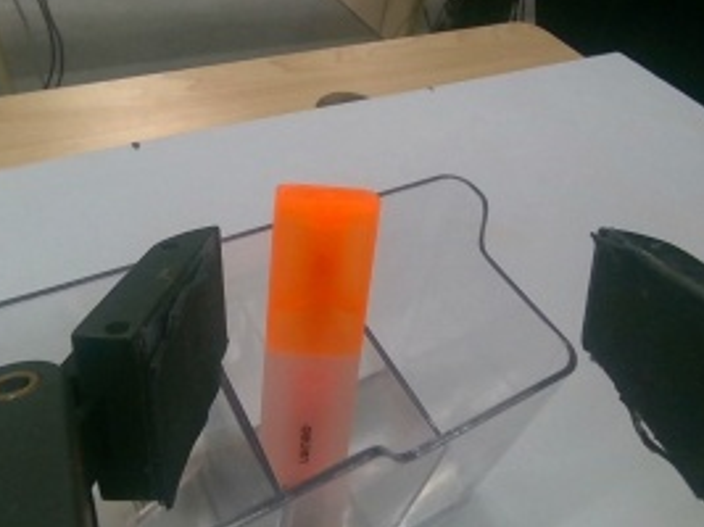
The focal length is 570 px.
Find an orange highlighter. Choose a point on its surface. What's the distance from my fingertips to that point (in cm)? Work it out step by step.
Where the fingertips would meet: at (400, 290), depth ≈ 11.2 cm
Orange highlighter: at (317, 325), depth ≈ 13.3 cm
Forward = object depth - fingertip depth = 13.3 - 11.2 = 2.1 cm
Right of the fingertips ≈ -1.7 cm
Down from the fingertips ≈ 0.9 cm
Total distance = √(forward² + right² + down²) = √(2.1² + (-1.7)² + 0.9²) = 2.8 cm
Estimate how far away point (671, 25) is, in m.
0.922
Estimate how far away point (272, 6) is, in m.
2.010
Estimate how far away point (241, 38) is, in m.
1.813
